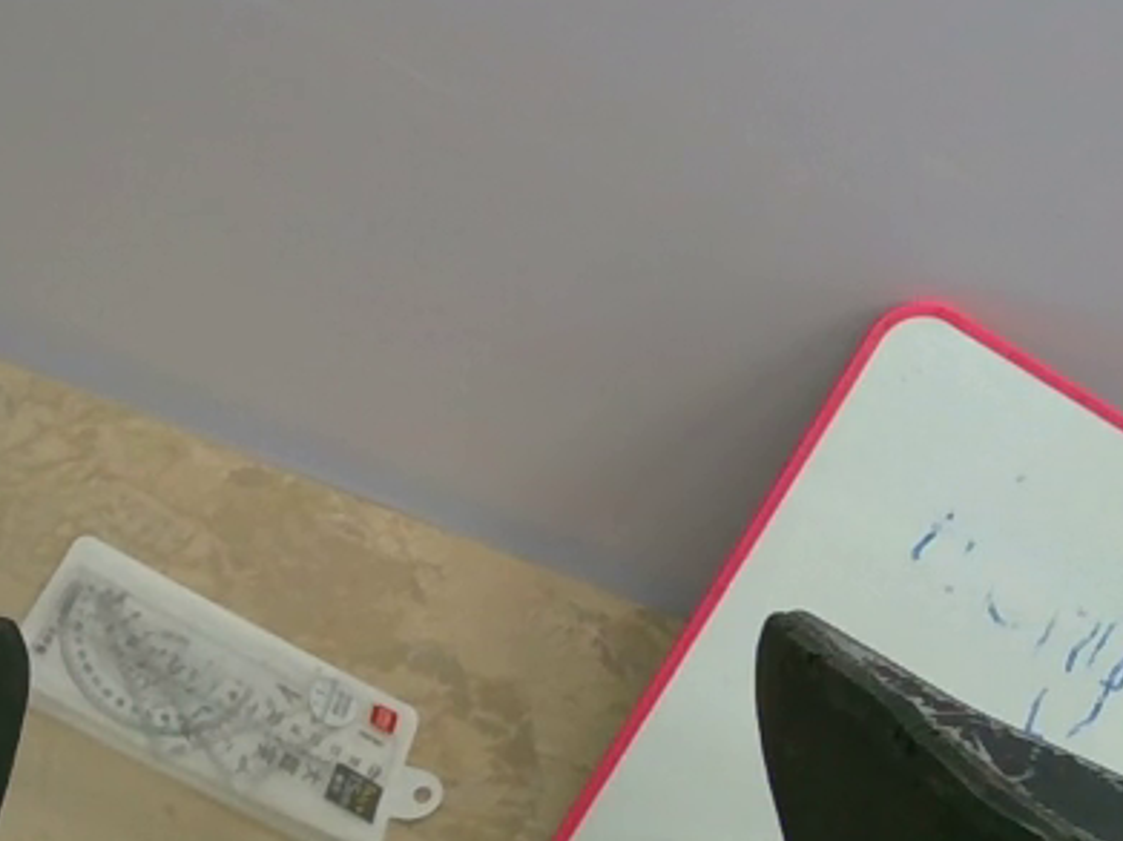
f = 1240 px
Tapping the white protractor case at (182, 681) on its left edge sends it which way, away from the centre or toward the centre of the image?
Toward the centre.
Is it false that the whiteboard at (992, 529) sits right of the photo's centre?
No.
